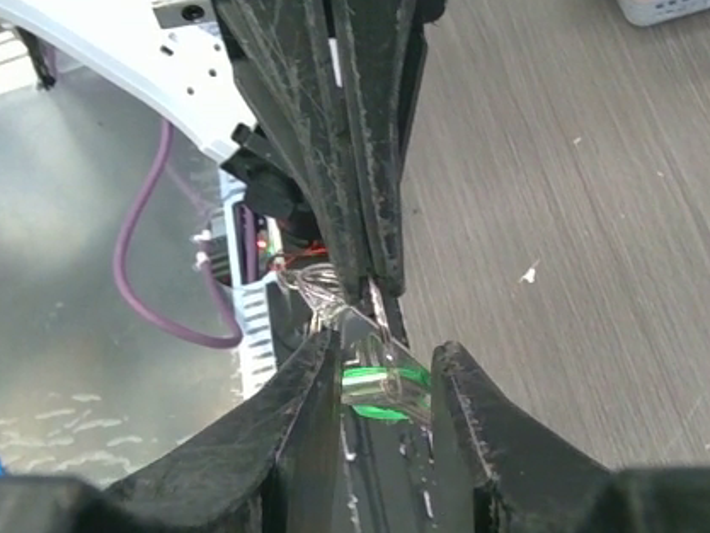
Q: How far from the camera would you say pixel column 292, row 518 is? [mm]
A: 81 millimetres
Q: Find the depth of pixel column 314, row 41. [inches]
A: 5.8 inches
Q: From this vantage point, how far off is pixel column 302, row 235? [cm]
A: 57.8 centimetres
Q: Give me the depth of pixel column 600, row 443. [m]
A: 0.478 metres
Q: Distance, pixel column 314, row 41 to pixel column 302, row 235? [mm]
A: 433 millimetres
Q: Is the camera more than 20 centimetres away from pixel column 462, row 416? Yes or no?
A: No
